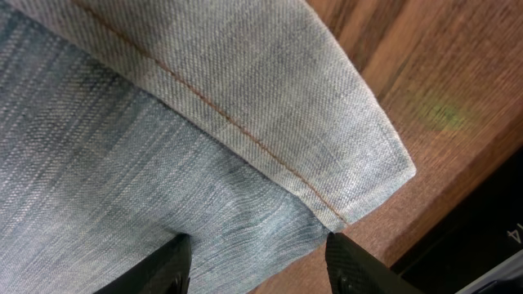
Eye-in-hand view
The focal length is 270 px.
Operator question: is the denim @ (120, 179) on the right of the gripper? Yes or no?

no

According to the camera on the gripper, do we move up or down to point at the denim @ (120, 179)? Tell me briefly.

Camera frame says up.

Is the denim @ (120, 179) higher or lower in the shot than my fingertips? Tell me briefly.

The denim @ (120, 179) is higher in the shot.

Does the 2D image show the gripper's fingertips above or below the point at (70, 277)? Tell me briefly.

The gripper's fingertips appear above the point at (70, 277) in the 2D image.

